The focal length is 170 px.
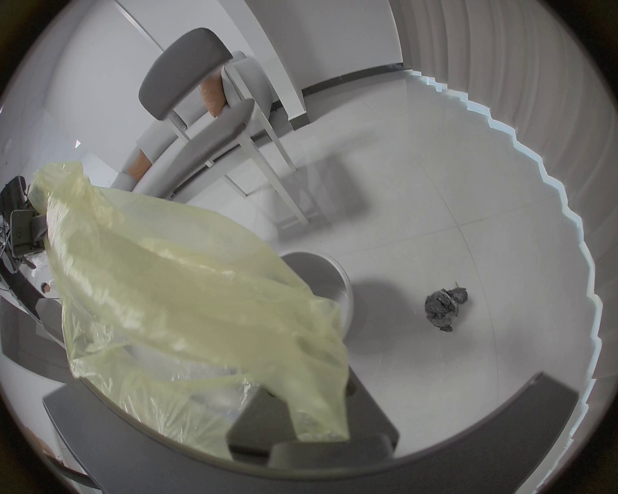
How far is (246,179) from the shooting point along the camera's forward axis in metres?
1.015

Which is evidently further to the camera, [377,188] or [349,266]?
[377,188]

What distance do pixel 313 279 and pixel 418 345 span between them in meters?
0.357

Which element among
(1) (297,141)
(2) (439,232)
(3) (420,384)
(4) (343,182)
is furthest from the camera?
(1) (297,141)

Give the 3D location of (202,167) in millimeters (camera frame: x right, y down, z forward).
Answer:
(-277, -207, 363)

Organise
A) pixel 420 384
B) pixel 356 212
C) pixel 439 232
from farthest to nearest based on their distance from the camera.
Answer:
1. pixel 356 212
2. pixel 439 232
3. pixel 420 384

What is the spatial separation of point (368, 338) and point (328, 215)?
45.5 cm

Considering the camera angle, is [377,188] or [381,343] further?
[377,188]

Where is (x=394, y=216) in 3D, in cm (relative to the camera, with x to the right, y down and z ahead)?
(29.8, -11.0, 54.2)

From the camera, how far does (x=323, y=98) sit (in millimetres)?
1184

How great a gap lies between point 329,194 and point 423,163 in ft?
1.423

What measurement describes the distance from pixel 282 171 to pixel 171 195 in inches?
24.47

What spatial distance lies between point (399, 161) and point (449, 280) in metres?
0.523

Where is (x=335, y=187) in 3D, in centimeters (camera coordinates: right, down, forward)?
(11.3, -26.1, 69.5)

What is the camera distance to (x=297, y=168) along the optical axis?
853mm

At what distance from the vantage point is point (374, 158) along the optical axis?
0.684m

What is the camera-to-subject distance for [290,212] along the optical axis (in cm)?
73.5

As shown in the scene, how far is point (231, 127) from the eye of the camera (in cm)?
30.5

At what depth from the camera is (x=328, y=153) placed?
31.90 inches

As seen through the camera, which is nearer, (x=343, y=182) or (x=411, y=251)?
(x=411, y=251)

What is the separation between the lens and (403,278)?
0.455 meters

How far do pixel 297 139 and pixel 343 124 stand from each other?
320mm

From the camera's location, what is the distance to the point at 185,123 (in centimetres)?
116.4
